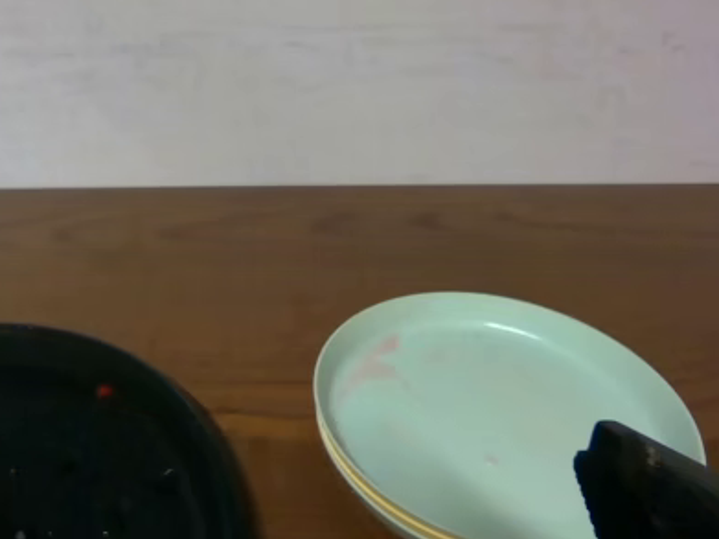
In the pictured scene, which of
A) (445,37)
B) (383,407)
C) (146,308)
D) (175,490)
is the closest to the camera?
(175,490)

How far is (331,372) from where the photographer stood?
1.086ft

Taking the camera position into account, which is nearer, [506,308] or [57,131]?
[506,308]

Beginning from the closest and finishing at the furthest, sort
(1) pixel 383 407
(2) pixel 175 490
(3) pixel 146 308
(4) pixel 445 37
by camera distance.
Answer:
(2) pixel 175 490, (1) pixel 383 407, (3) pixel 146 308, (4) pixel 445 37

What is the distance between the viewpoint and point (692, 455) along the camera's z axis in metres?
0.295

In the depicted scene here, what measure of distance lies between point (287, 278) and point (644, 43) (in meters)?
0.379

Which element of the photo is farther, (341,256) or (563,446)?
(341,256)

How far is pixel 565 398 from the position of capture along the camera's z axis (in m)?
0.351

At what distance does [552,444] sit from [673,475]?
10.14 inches

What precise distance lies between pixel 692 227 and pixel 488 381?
1.001 ft

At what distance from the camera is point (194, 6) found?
51.3cm

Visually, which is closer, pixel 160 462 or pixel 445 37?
pixel 160 462

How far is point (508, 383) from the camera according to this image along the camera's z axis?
0.357 metres

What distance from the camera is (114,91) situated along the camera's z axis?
54.5cm

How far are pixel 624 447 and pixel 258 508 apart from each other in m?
0.227

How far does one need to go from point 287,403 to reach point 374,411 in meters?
0.050

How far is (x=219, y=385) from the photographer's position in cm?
35.3

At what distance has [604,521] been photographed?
3.83 inches

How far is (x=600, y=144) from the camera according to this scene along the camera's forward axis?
60.6cm

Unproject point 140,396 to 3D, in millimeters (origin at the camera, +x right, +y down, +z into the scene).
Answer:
(-121, 71, 318)

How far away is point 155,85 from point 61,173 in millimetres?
144

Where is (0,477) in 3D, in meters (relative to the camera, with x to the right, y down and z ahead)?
(-0.180, 0.105, 0.277)

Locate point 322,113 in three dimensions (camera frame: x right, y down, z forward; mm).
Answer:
(-37, -150, 571)
